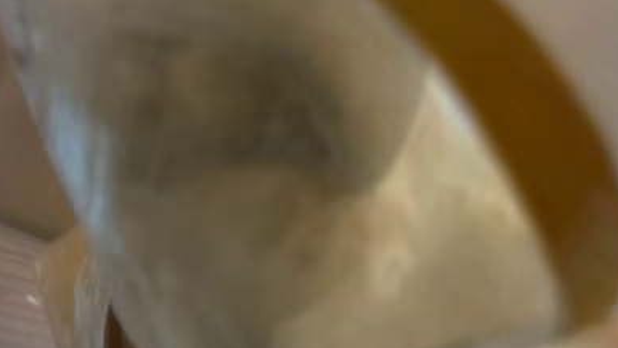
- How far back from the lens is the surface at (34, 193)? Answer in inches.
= 11.7
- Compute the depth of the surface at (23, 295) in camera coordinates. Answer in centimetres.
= 28.4
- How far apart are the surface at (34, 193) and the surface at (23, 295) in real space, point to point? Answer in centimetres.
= 5.9
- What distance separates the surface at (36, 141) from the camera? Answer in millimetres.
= 278
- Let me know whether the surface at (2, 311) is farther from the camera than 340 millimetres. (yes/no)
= no
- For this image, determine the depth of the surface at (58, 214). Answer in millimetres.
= 310
